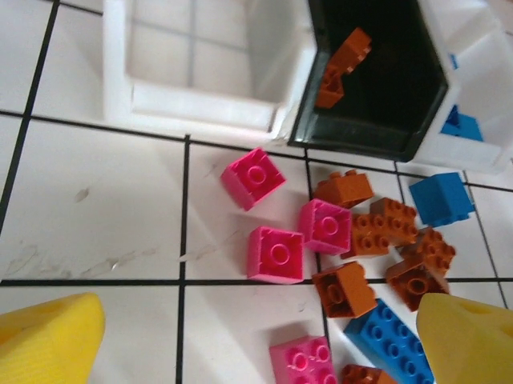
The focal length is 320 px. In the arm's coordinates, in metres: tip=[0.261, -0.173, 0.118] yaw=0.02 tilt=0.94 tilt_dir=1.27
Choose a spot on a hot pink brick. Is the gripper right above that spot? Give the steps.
Hot pink brick: at (325, 222)
Where the gripper would land: (183, 319)
Offset right in the picture ≈ 0.091 m
Offset up in the picture ≈ 0.066 m
Picture right, in the arm's axes = (cos(yaw), sin(yaw)) = (cos(0.02), sin(0.02)) = (1.000, 0.020)
Picture up, in the arm's axes = (-sin(yaw), cos(yaw)) = (-0.020, 1.000)
Move = offset right × picture right + offset up × picture up = 0.091 × (1.000, 0.020) + 0.066 × (-0.020, 1.000) = (0.090, 0.068) m
New position = tip + move = (0.261, -0.173) + (0.090, 0.068) = (0.351, -0.105) m
Length of the move = √(0.090² + 0.068²) = 0.113 m
Lined up (within 0.02 m)? 0.113 ≥ 0.02, so no
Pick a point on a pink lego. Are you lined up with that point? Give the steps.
Pink lego: at (250, 178)
Where the gripper would land: (183, 319)
Offset right in the picture ≈ 0.033 m
Offset up in the picture ≈ 0.090 m
Picture right, in the arm's axes = (cos(yaw), sin(yaw)) = (cos(0.02), sin(0.02)) = (1.000, 0.020)
Picture up, in the arm's axes = (-sin(yaw), cos(yaw)) = (-0.020, 1.000)
Move = offset right × picture right + offset up × picture up = 0.033 × (1.000, 0.020) + 0.090 × (-0.020, 1.000) = (0.031, 0.091) m
New position = tip + move = (0.261, -0.173) + (0.031, 0.091) = (0.292, -0.082) m
Length of the move = √(0.031² + 0.091²) = 0.096 m
Lined up (within 0.02 m)? 0.096 ≥ 0.02, so no
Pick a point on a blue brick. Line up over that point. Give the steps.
Blue brick: at (441, 198)
Where the gripper would land: (183, 319)
Offset right in the picture ≈ 0.206 m
Offset up in the picture ≈ 0.100 m
Picture right, in the arm's axes = (cos(yaw), sin(yaw)) = (cos(0.02), sin(0.02)) = (1.000, 0.020)
Picture up, in the arm's axes = (-sin(yaw), cos(yaw)) = (-0.020, 1.000)
Move = offset right × picture right + offset up × picture up = 0.206 × (1.000, 0.020) + 0.100 × (-0.020, 1.000) = (0.204, 0.104) m
New position = tip + move = (0.261, -0.173) + (0.204, 0.104) = (0.465, -0.069) m
Length of the move = √(0.204² + 0.104²) = 0.229 m
Already lined up (within 0.02 m)? 0.229 ≥ 0.02, so no
